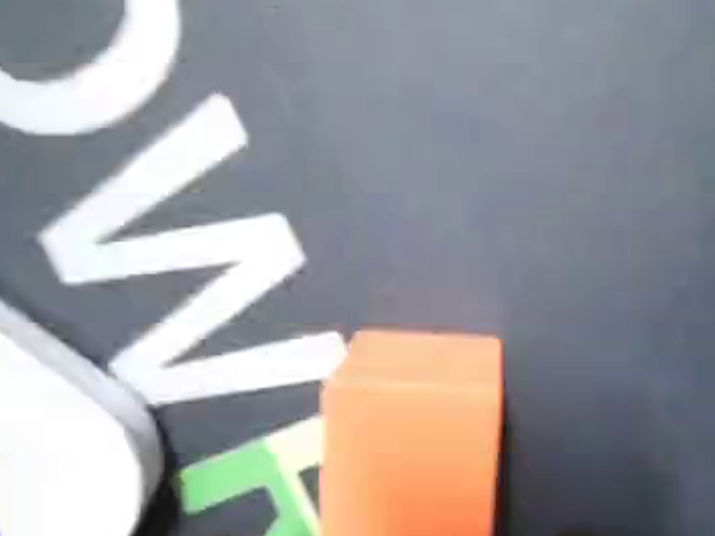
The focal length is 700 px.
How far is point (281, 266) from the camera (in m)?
0.120
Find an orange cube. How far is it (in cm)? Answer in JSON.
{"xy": [409, 443], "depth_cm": 10.0}
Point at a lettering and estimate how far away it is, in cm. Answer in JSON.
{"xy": [122, 177], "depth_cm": 11.7}
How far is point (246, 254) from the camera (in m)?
0.119
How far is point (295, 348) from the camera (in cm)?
12.4
